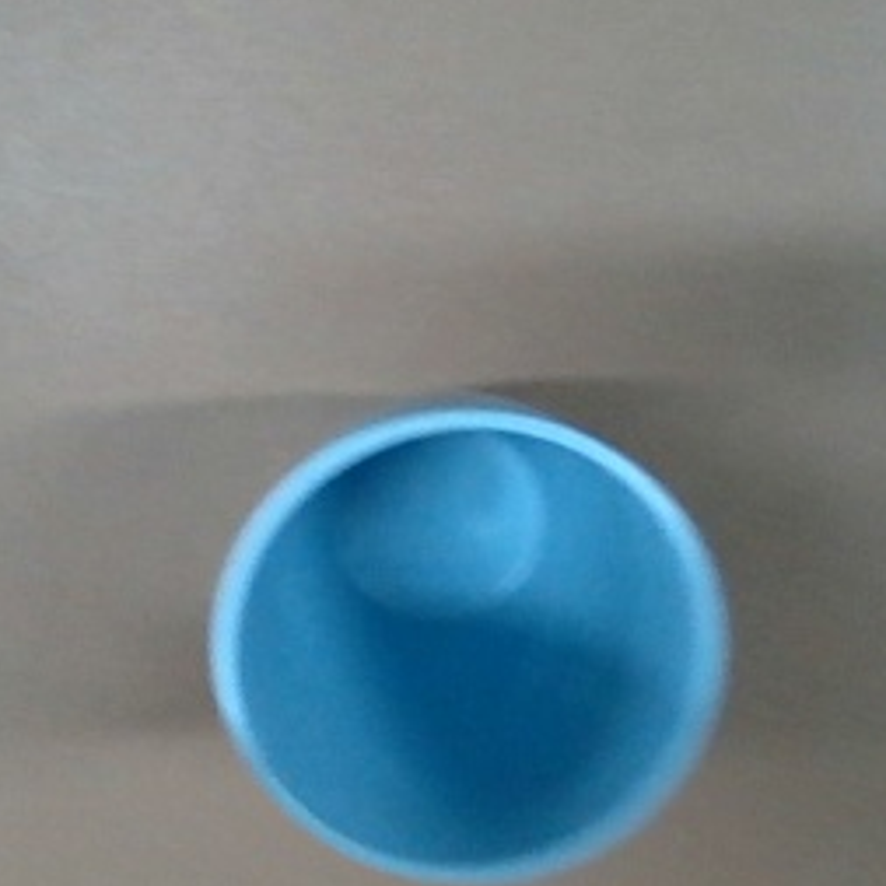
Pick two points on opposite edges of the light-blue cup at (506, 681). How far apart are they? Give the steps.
Physical size ≈ 8.6 cm
Edge pixels: (294, 469), (645, 820)
Size in pixels = √((645 − 294)² + (820 − 469)²) = 496 px
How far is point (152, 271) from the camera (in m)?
0.301
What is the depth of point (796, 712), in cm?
31.6
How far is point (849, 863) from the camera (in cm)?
32.3
